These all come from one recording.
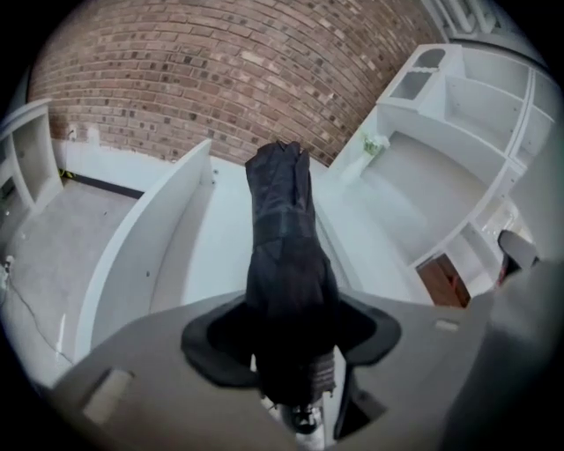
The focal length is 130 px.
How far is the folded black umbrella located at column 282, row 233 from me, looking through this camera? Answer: 9.3 cm or so.
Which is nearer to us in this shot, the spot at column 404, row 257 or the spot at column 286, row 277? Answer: Pretty sure it's the spot at column 286, row 277.
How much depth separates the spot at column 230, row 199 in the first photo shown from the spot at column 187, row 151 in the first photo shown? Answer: It's 30.5 cm deeper.
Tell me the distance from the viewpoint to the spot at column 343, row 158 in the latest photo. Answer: That's 70.9 cm.
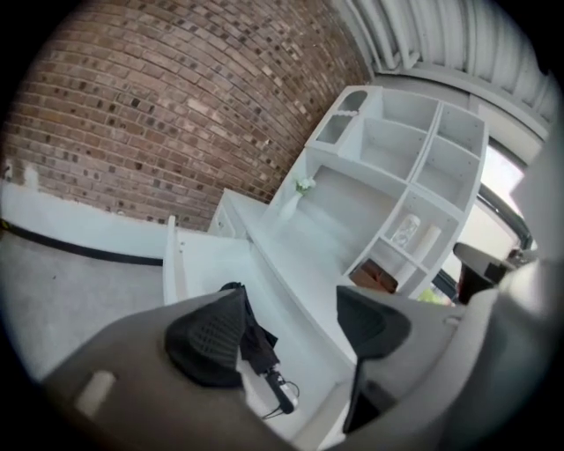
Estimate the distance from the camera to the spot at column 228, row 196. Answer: About 64.4 cm from the camera.
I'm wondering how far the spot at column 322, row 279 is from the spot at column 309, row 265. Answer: They're about 7.1 cm apart.
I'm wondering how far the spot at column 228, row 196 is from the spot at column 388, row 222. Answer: I get 75.3 cm.
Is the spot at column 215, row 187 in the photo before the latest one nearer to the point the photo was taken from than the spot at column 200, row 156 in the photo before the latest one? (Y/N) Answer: N.
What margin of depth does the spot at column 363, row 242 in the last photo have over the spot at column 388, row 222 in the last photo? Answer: 30.2 cm farther.
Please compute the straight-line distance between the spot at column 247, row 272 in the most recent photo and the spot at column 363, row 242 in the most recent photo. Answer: approx 72.1 cm
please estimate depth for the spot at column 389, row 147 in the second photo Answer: It's about 66.1 cm away.
